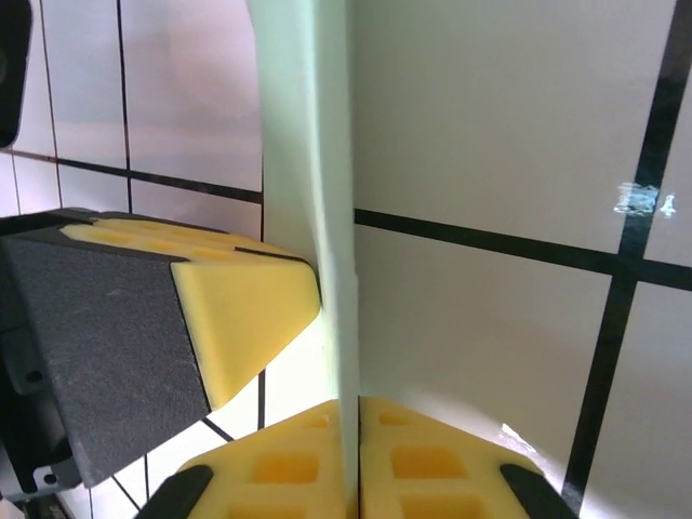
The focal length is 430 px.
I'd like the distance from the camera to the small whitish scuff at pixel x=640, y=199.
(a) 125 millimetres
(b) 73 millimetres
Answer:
(b) 73 millimetres
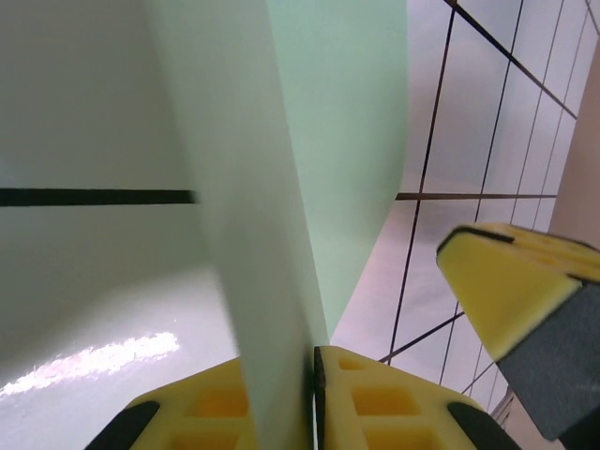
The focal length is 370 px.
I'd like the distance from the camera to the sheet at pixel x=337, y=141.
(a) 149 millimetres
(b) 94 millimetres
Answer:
(a) 149 millimetres
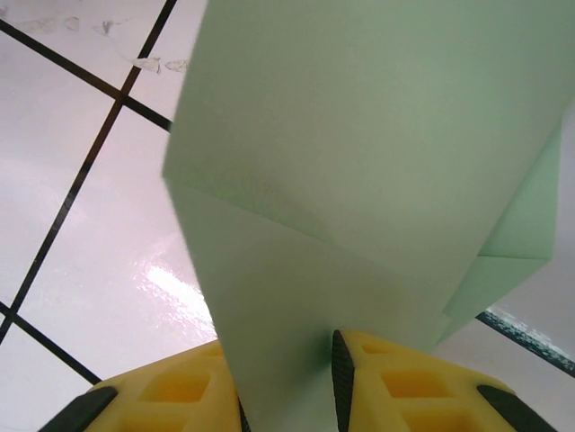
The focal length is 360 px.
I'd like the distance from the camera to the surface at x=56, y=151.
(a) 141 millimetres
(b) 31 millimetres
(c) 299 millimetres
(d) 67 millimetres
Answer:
(a) 141 millimetres
